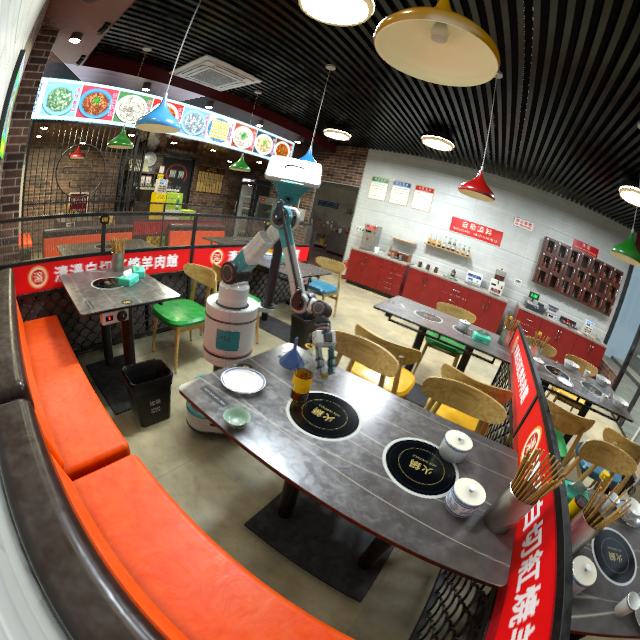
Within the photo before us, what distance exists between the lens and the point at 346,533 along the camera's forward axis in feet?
4.034

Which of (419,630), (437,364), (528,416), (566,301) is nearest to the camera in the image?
(419,630)

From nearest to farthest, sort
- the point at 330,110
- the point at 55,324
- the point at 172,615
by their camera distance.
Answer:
the point at 172,615 → the point at 55,324 → the point at 330,110

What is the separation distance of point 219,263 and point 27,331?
6.556ft

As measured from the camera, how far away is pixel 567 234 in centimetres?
414.2

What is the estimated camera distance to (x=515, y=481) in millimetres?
577

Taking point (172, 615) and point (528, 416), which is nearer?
point (172, 615)

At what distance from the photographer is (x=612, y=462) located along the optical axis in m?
0.939

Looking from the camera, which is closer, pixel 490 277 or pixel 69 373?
pixel 69 373

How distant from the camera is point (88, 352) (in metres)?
2.040

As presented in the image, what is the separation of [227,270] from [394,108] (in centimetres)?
354.9

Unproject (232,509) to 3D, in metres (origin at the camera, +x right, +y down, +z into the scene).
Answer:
(-0.441, 0.954, 1.245)

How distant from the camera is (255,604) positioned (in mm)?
542

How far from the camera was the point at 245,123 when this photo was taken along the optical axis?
15.675 ft

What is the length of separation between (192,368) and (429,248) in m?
5.182

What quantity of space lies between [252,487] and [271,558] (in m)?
0.437

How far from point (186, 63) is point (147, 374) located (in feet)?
12.062

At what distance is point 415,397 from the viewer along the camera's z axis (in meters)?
2.607

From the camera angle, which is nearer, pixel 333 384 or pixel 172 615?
pixel 172 615

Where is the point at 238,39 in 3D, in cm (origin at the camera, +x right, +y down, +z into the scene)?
(-81.4, -280.3, 195.4)

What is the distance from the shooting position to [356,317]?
4.412 metres

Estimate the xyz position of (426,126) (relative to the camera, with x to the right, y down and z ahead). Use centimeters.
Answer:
(159.7, -290.2, 361.4)

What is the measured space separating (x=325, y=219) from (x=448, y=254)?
614.3cm
